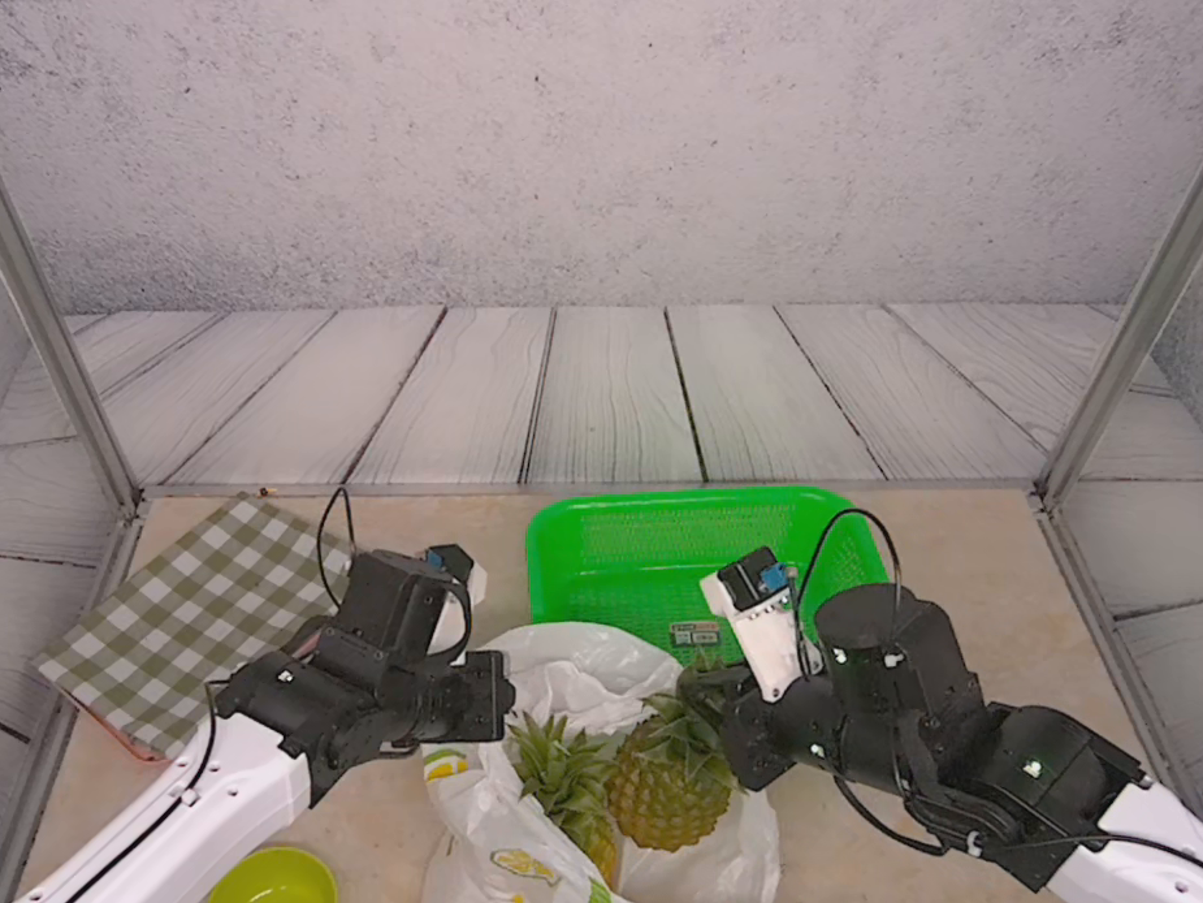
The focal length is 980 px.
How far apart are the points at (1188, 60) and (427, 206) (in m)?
0.713
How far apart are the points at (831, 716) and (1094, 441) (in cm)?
80.2
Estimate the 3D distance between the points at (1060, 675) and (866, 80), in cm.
64.3
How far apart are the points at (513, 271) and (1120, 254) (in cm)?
63.8
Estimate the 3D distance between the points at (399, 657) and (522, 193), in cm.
56.3
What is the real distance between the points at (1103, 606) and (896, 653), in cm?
82.1
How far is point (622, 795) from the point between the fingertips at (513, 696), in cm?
11.8
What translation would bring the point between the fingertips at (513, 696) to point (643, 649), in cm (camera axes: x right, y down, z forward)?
11.4, -3.2, 6.6
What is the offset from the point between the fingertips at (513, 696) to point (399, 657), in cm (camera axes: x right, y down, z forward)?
-6.8, -5.0, -17.7
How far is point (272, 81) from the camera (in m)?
0.900
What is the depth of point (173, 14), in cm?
85.1
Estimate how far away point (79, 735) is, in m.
1.019
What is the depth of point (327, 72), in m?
0.893
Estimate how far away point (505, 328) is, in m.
1.102
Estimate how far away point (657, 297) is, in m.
1.078
